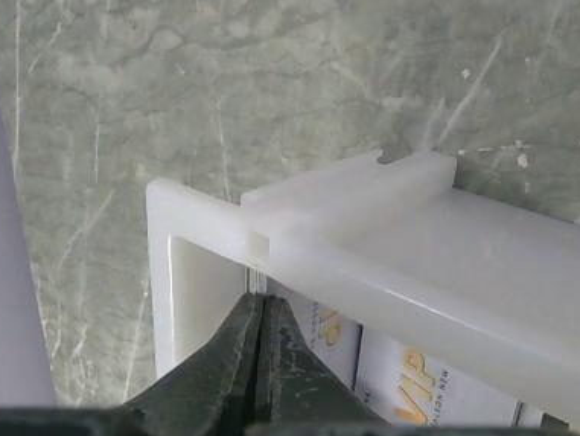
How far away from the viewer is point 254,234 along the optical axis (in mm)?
122

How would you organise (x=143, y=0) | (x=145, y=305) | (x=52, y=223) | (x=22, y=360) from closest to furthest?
(x=143, y=0) < (x=145, y=305) < (x=52, y=223) < (x=22, y=360)

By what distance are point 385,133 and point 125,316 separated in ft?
0.642

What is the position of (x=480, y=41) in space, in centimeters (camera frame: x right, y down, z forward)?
(5.0, -4.6, 15.6)

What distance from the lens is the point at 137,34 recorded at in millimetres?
247

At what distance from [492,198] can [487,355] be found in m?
0.078

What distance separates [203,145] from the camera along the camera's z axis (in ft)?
0.785

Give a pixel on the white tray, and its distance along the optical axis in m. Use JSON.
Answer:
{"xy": [490, 278], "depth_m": 0.120}

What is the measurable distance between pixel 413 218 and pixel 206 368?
0.073 meters

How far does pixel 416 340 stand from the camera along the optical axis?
104 millimetres

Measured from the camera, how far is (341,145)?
7.66 inches

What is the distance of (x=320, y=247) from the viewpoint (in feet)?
0.379

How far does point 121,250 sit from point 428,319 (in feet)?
0.751

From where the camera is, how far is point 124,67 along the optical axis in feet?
0.851

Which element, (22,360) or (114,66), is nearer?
(114,66)

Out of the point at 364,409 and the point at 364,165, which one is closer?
the point at 364,409

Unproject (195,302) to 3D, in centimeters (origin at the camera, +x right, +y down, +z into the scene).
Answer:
(-2.4, 2.1, 15.1)

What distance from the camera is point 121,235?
0.298 meters
